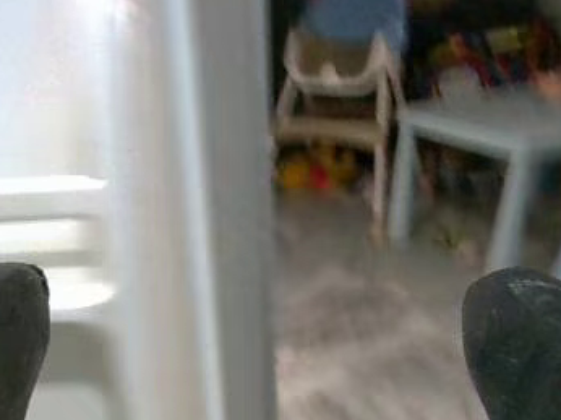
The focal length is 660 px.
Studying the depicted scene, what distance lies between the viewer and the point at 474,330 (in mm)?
110

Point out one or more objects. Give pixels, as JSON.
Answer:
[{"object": "high chair", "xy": [338, 73]}]

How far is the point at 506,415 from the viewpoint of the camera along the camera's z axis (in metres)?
0.091

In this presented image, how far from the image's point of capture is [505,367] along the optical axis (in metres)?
0.092

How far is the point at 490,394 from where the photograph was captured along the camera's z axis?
98 mm
